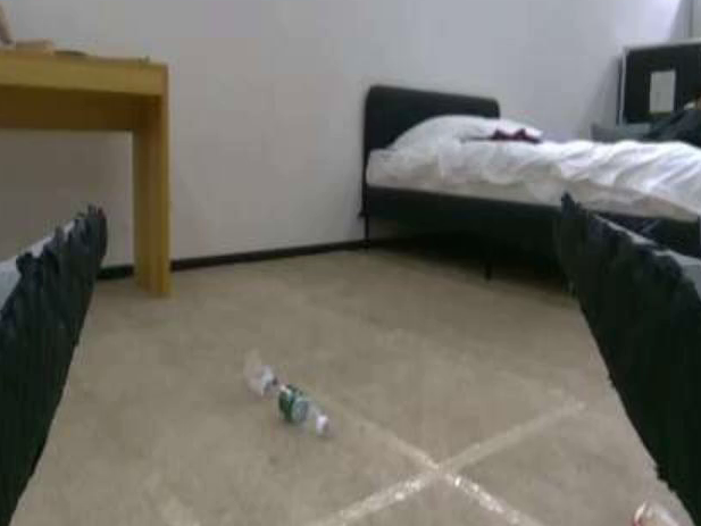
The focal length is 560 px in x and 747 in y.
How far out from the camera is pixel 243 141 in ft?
10.12

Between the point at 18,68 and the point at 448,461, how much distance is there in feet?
6.04

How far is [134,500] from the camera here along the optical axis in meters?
1.06

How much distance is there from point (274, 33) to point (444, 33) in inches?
58.88

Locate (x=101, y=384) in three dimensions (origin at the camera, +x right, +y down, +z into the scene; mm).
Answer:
(-713, 262, 1535)

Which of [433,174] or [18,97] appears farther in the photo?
[433,174]

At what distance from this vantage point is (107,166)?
2647 mm

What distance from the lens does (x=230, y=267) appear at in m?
3.09

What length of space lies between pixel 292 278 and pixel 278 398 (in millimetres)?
1468

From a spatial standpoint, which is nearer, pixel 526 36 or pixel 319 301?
pixel 319 301

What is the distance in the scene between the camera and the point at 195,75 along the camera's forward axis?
285.5 cm

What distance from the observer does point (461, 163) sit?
3103 millimetres

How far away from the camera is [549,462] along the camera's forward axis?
4.305ft

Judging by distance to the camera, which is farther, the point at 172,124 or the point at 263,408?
the point at 172,124

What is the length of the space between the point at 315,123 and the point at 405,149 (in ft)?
1.90

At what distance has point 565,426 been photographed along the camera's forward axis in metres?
1.49

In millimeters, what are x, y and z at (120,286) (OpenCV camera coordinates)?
(-1094, 86, 2552)

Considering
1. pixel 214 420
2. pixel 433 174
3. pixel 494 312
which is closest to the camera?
pixel 214 420

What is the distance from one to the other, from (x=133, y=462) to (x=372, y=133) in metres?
2.77

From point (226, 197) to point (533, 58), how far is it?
10.035 feet

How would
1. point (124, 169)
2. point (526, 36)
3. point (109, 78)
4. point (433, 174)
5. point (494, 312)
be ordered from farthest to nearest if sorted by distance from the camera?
point (526, 36) → point (433, 174) → point (124, 169) → point (494, 312) → point (109, 78)

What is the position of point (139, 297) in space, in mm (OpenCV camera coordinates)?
(-945, 115, 2403)

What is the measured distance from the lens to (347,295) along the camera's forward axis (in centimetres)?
262.0
